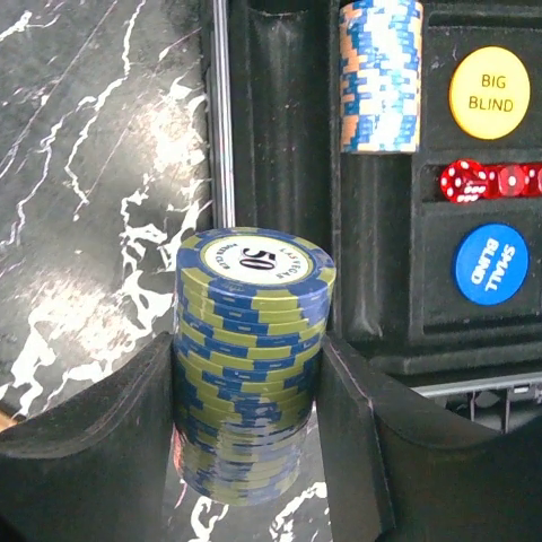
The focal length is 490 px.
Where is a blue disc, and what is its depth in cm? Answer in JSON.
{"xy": [490, 265], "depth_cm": 28.9}
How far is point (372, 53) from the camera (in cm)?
22.3
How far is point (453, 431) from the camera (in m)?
0.069
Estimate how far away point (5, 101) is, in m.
0.237
